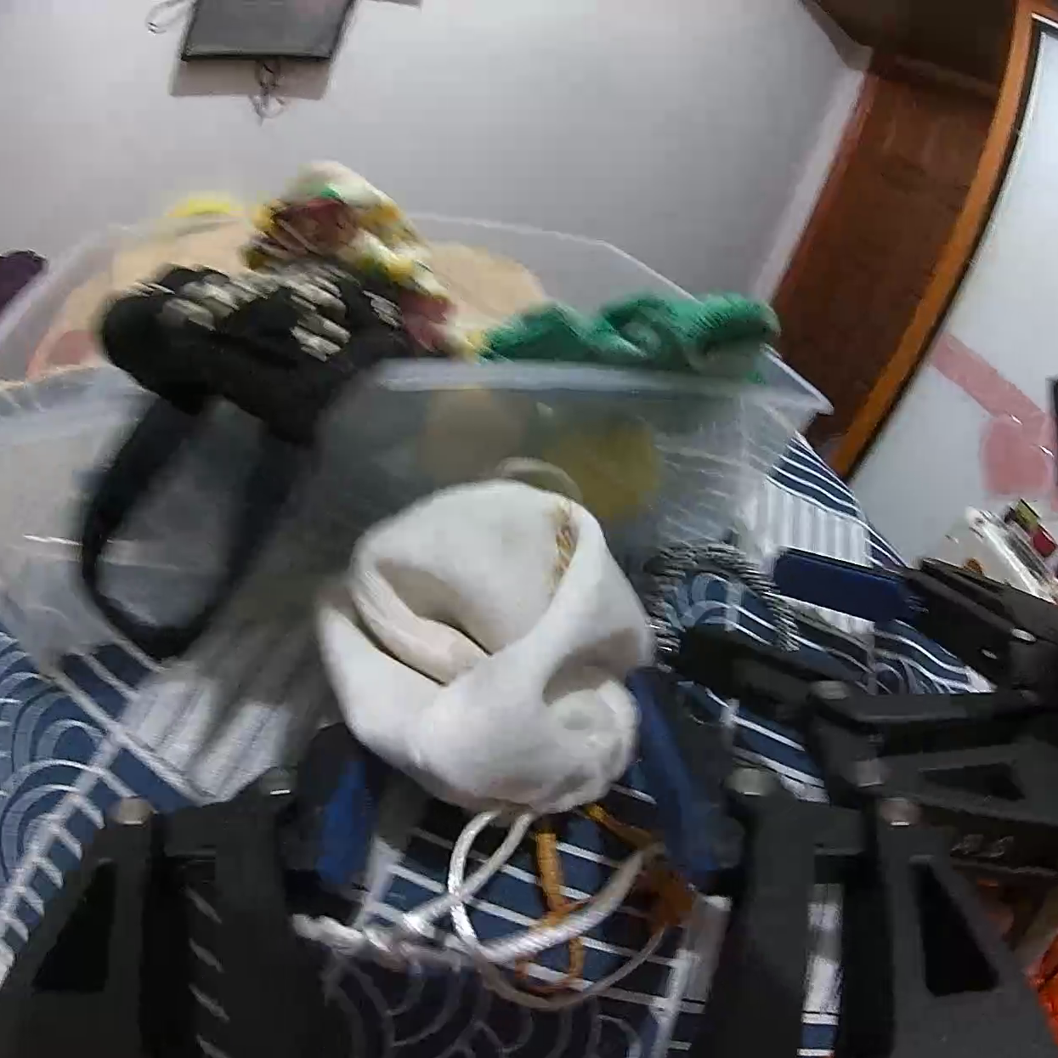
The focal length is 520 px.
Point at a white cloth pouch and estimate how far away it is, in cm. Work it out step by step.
Location: (489, 645)
Edge pixels: (340, 712), (639, 599)
Apparent span = sqrt((639 - 340)^2 + (712 - 599)^2) = 320 px
Actual span: about 6.3 cm
Distance = focal length * actual span / apparent span = 520 * 6.3 / 320 = 10.2 cm
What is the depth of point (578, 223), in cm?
145.1
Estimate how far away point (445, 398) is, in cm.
9.7
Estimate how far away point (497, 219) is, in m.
1.352
